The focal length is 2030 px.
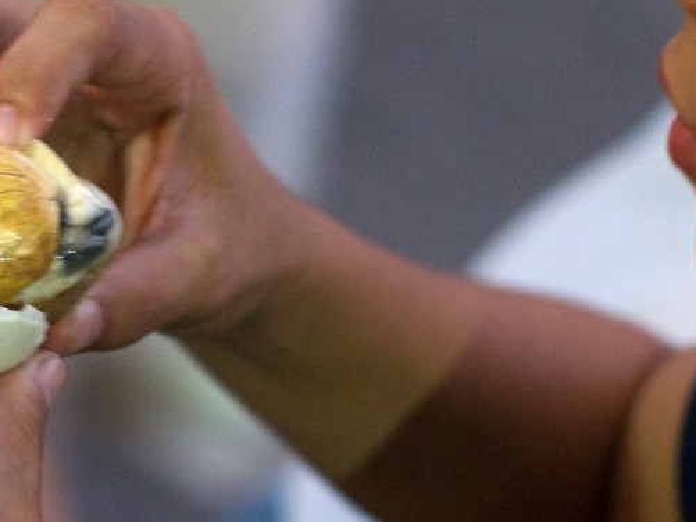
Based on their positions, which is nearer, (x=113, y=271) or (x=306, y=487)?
(x=113, y=271)

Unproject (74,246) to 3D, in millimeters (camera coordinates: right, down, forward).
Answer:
(-106, -6, 787)

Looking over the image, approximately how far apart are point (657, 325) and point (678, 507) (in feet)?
0.72

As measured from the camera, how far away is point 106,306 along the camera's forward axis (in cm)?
81

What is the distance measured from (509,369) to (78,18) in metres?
0.31

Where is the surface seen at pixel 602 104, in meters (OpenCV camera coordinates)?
(0.36, -0.22, 2.90)

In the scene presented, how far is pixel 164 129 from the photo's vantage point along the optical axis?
87 centimetres

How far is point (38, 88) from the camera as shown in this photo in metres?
0.78

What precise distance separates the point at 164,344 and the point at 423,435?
75 centimetres

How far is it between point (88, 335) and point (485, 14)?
228 cm

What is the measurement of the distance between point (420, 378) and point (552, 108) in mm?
1933

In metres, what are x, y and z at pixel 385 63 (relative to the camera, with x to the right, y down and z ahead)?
(0.05, -0.28, 2.88)

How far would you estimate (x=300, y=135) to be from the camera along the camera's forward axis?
172 cm

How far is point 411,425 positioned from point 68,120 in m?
0.23

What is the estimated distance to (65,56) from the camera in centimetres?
80

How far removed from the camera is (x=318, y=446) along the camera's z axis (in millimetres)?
982

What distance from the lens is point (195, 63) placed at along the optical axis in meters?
0.87

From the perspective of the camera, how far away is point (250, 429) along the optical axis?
188 centimetres

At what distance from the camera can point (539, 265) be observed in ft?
4.12

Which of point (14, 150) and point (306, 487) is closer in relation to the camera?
point (14, 150)
